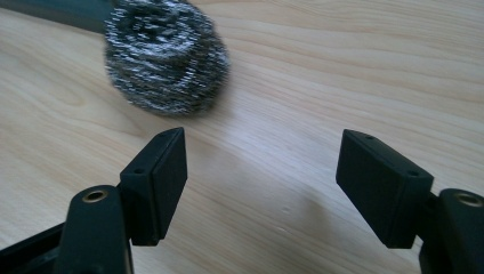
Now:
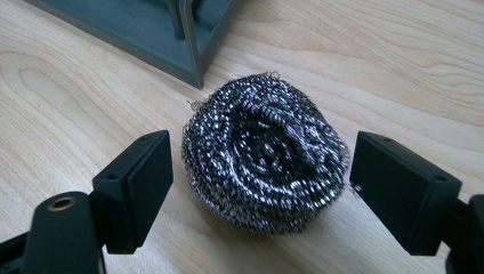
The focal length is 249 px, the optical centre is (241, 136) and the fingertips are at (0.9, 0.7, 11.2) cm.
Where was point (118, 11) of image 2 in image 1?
out of view
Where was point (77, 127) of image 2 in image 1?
[27, 81]
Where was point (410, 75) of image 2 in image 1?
[299, 7]
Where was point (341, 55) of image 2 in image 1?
[244, 2]
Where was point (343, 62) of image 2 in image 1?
[244, 6]
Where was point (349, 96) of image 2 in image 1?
[252, 27]
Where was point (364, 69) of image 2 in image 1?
[262, 8]
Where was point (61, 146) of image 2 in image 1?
[13, 96]
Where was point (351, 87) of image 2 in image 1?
[252, 21]
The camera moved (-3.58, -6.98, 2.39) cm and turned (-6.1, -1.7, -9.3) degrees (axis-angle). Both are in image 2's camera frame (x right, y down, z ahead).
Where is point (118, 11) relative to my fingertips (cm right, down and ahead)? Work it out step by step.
Same point in image 1: out of view, so can't triangulate
Estimated depth ≈ 14.4 cm
Right of the camera = (x - centre x) × depth / focal length = (118 - 241) × 14.4 / 249 = -7.1 cm
Down from the camera = (y - centre y) × depth / focal length = (11 - 136) × 14.4 / 249 = -7.2 cm
Offset = (right, down, depth) - fingertips = (-7.1, -7.2, 14.4) - (0.9, 0.7, 11.2) = (-8.0, -7.9, 3.2) cm
Between the fingers? no
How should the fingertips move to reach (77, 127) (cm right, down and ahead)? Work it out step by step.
Same point in image 1: (27, 81)
Lens distortion: small
With the camera's turn undone = (27, 81) rotated by (6.1, 1.7, 9.3) degrees = (46, 20)
Parallax in y = 20 - 127 = -107 px
Pixels from centre = 20 - 136 = -116 px
Depth = (focal length × move down - pixels from centre × move ahead) / parallax = (249 × (-6.98) - (-116) × 2.39) / (-107) = (-1738.02 - (-277.24)) / (-107) = -1460.78 / (-107) = 13.7 cm
Right of the camera = (x - centre x) × depth / focal length = (77 - 241) × 13.7 / 249 = -9.0 cm
Down from the camera = (y - centre y) × depth / focal length = (127 - 136) × 13.7 / 249 = -0.5 cm
Offset = (right, down, depth) - fingertips = (-9.0, -0.5, 13.7) - (0.9, 0.7, 11.2) = (-9.9, -1.2, 2.5) cm
Between the fingers? no
